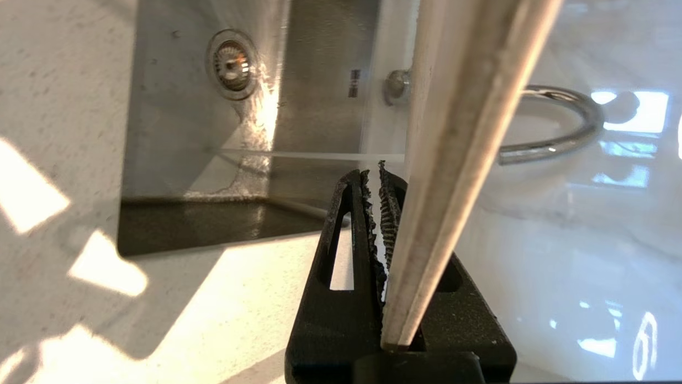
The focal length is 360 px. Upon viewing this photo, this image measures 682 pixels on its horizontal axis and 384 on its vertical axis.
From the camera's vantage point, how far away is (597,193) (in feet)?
1.835

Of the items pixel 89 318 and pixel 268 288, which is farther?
pixel 268 288

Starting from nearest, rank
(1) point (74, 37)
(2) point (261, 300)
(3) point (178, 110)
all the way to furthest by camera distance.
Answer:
(1) point (74, 37)
(2) point (261, 300)
(3) point (178, 110)

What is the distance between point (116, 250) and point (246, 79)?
0.414 meters

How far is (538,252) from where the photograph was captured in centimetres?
60.0

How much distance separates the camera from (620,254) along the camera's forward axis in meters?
0.548

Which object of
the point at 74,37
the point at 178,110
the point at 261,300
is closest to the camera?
the point at 74,37

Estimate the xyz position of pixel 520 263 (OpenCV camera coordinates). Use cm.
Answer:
(31.1, 12.5, 61.4)

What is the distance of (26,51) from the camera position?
0.727 feet

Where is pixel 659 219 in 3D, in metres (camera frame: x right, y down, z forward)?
(0.473, 0.040, 0.523)

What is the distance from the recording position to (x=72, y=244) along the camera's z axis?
0.855ft

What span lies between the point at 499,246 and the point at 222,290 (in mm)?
480

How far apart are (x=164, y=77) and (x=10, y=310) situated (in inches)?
14.09

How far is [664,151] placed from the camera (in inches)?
20.31

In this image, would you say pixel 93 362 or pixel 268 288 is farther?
pixel 268 288

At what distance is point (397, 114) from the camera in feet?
2.190

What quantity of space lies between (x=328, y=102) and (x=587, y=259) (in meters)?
0.502

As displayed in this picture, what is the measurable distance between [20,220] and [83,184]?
43 millimetres

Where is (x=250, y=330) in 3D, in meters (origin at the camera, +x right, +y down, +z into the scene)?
(-0.103, 0.157, 0.402)

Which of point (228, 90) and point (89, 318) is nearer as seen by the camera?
point (89, 318)

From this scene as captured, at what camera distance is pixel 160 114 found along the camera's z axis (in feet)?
1.642

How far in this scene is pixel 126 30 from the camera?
266 mm

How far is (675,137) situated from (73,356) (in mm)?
756
